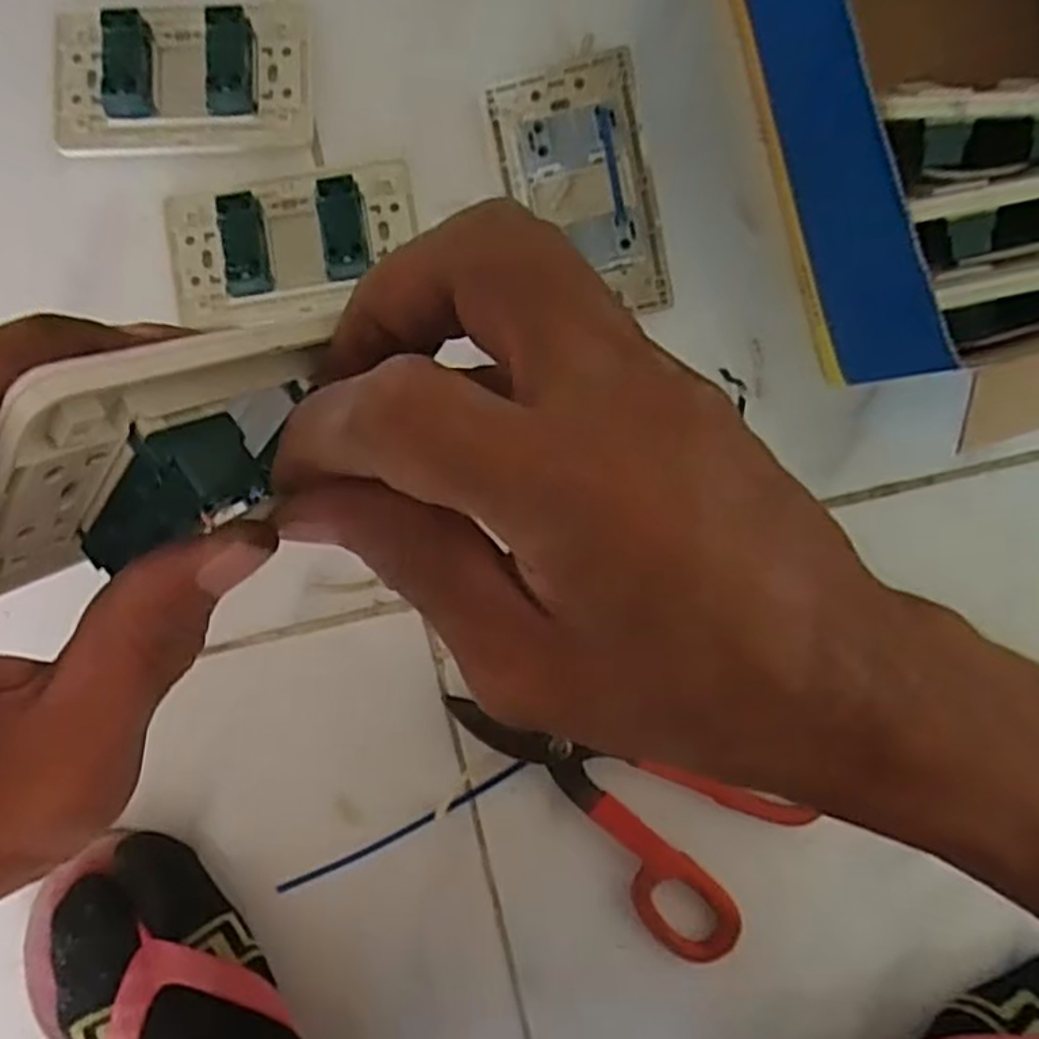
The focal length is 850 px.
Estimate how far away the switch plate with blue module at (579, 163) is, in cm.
38.3
